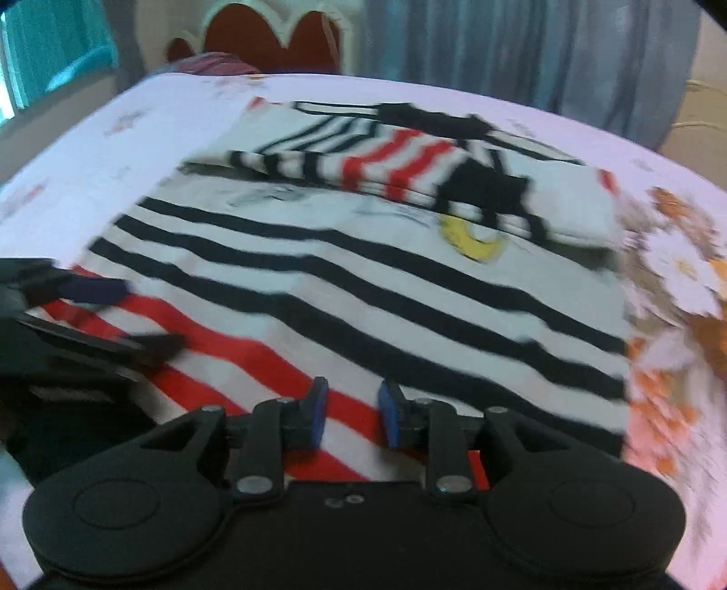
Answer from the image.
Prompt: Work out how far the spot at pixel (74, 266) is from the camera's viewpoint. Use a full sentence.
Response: The spot at pixel (74, 266) appears at a camera distance of 22.4 centimeters.

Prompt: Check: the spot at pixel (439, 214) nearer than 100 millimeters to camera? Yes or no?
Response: no

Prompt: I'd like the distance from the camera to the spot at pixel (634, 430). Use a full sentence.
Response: Measured from the camera, the spot at pixel (634, 430) is 13.6 centimeters away.

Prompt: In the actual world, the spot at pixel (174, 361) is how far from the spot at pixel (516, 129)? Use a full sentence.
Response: A string stretched from the spot at pixel (174, 361) to the spot at pixel (516, 129) would measure 48.5 centimeters.

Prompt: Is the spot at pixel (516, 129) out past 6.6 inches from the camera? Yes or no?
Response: yes

